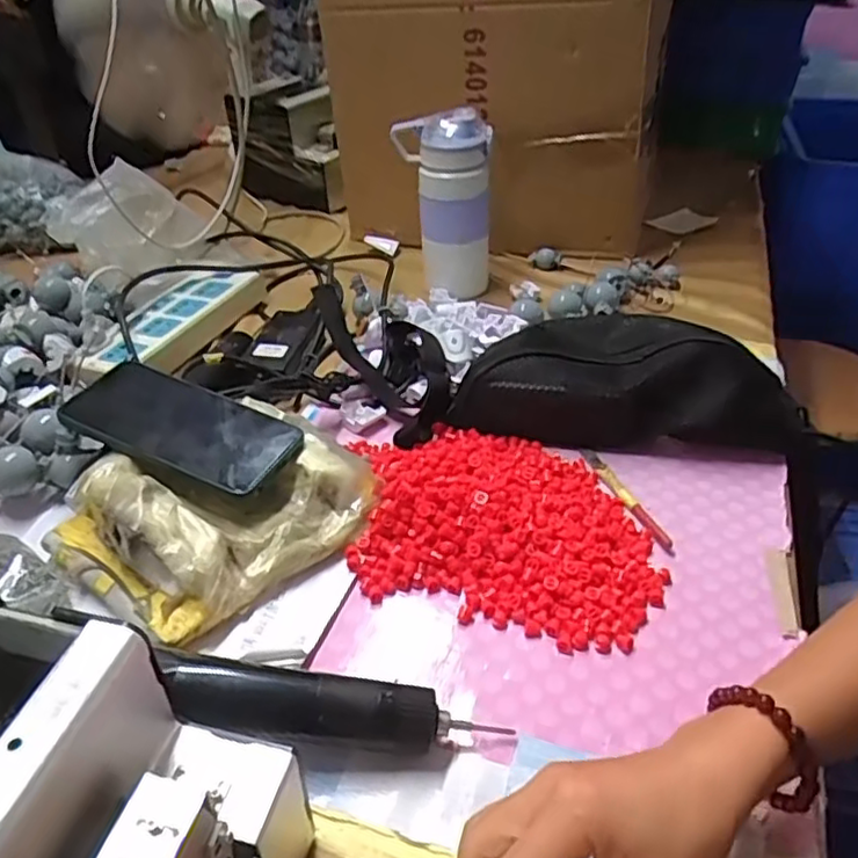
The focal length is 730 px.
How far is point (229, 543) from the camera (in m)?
0.467
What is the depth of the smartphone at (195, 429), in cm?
51.6
